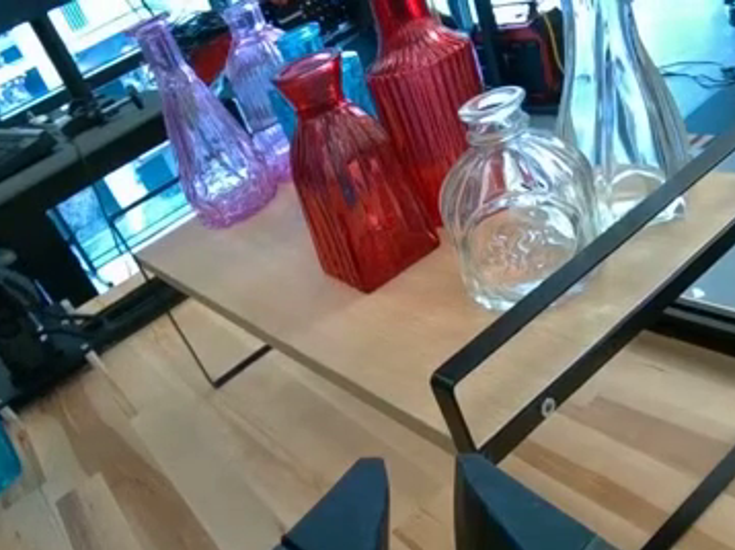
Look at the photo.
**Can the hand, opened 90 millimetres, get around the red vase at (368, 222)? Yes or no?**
Yes.

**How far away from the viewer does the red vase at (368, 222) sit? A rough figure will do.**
Approx. 34 centimetres.

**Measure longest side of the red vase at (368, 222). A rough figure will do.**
Approx. 11 centimetres.

